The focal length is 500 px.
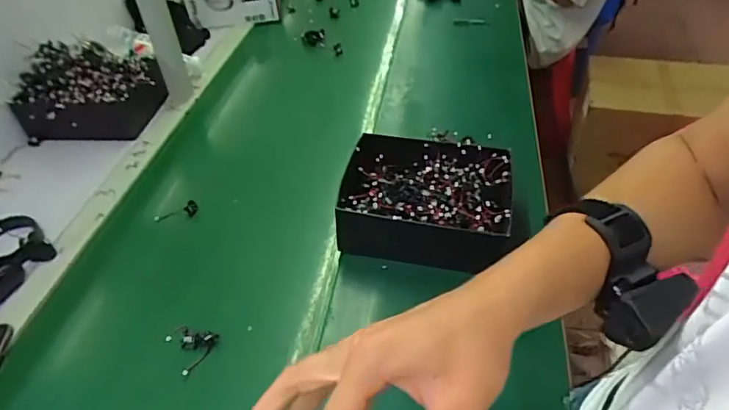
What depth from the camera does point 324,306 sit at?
2.194 ft

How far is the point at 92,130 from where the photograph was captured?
1.01m

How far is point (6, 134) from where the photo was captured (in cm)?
101.7

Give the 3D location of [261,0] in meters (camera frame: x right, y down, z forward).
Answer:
(-0.311, -0.616, 1.511)

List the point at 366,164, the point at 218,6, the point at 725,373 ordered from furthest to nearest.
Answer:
the point at 218,6, the point at 366,164, the point at 725,373

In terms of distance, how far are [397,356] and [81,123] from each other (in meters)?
0.97

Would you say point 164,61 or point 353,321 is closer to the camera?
point 353,321

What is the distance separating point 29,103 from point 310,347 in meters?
0.80

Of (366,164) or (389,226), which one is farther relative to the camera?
(366,164)

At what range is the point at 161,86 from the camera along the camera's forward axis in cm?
105.8

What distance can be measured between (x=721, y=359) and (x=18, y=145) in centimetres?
119.5

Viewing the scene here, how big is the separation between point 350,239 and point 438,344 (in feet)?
1.47

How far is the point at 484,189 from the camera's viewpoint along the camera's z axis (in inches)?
28.93

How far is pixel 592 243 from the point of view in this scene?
1.031ft

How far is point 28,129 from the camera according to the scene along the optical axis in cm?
102.9

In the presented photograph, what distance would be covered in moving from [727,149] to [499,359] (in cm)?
21.1

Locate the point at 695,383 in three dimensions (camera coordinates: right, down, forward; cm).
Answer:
(17.8, 9.6, 27.0)

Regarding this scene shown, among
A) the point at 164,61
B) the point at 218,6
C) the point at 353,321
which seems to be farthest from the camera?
the point at 218,6

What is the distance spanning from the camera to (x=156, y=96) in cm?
103.5

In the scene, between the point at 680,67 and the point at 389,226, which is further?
the point at 680,67

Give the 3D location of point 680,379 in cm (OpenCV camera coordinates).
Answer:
(17.4, 9.6, 27.7)

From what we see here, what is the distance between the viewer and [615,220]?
32.1 centimetres

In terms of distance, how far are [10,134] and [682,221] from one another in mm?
1164
